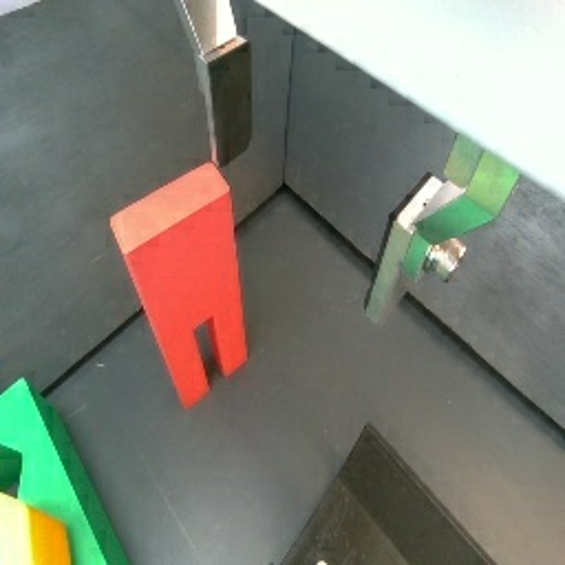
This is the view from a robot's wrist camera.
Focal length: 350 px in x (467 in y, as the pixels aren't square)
| point column 524, row 334 range from camera | 28.8 cm |
| point column 468, row 482 range from camera | 26.5 cm |
| point column 16, row 239 range from camera | 27.9 cm |
| point column 142, row 157 range from camera | 32.7 cm |
| point column 73, row 144 range from camera | 29.7 cm |
| point column 228, row 193 range from camera | 19.7 cm |
| point column 82, row 195 camera range | 30.2 cm |
